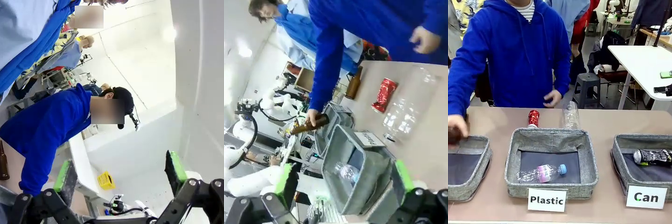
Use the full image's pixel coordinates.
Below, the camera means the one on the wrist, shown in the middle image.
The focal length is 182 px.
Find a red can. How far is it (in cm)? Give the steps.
Location: (384, 95)
Edges: (376, 110), (391, 81)
Apparent size = √((391 - 376)² + (110 - 81)²) = 33 px
True size ≈ 11.7 cm
Distance from the camera = focal length · true size / apparent size = 182 · 11.7 / 33 = 64.5 cm
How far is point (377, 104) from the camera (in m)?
0.655
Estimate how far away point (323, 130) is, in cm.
107.9
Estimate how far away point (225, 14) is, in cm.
212.9
